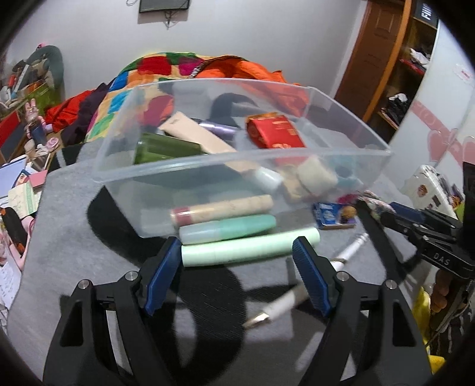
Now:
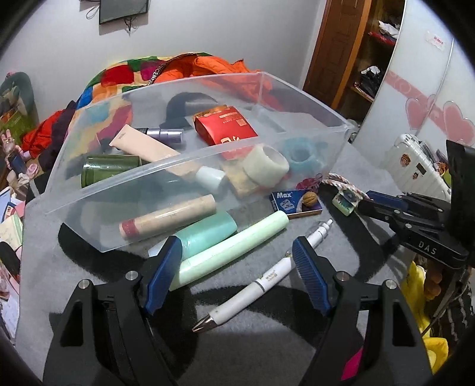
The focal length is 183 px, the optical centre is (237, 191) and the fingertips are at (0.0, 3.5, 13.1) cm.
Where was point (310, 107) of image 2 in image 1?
[354, 128]
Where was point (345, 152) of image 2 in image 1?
[381, 175]
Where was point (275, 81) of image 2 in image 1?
[324, 98]
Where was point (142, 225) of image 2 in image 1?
[197, 215]
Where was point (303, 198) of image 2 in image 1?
[343, 212]
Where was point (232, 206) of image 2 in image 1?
[283, 209]
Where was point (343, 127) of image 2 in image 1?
[386, 151]
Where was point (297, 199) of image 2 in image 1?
[336, 211]
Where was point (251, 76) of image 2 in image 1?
[296, 88]
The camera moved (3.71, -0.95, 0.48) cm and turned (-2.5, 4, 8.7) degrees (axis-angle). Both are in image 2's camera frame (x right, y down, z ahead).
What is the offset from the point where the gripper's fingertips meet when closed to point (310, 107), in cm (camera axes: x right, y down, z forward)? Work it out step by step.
In image 1: (354, 128)
Lens distortion: too large to triangulate
Estimated depth ≈ 18.1 cm
Right of the camera ≈ 8.3 cm
Down from the camera ≈ -9.6 cm
From the fingertips = (right, down, depth) - fingertips = (8.3, -9.6, 18.1) - (0.0, 3.5, 13.1) = (8.3, -13.1, 5.0) cm
Would closing now pinch that exact spot? no
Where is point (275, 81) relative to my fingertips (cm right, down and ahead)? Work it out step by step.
In image 1: (324, 98)
Lens distortion: too large to triangulate
Estimated depth ≈ 21.5 cm
Right of the camera ≈ 5.2 cm
Down from the camera ≈ -15.3 cm
From the fingertips = (right, down, depth) - fingertips = (5.2, -15.3, 21.5) - (0.0, 3.5, 13.1) = (5.2, -18.8, 8.4) cm
Would closing now pinch that exact spot? no
